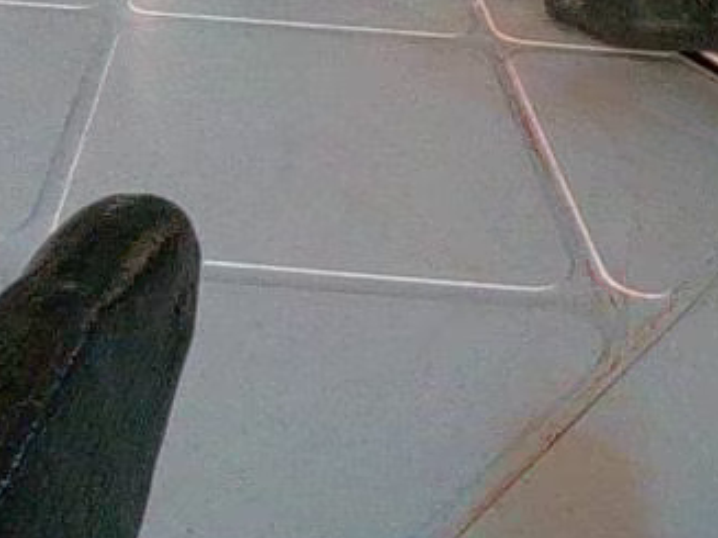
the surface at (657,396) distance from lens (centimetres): 14.7
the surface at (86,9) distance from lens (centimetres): 25.6
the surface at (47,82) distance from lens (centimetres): 22.2
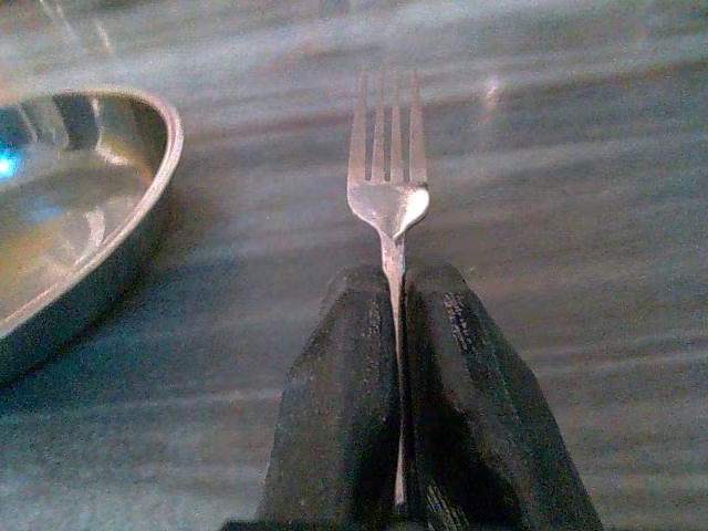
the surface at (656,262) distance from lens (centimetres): 11.1
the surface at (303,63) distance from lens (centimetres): 22.6
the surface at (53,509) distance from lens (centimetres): 9.7
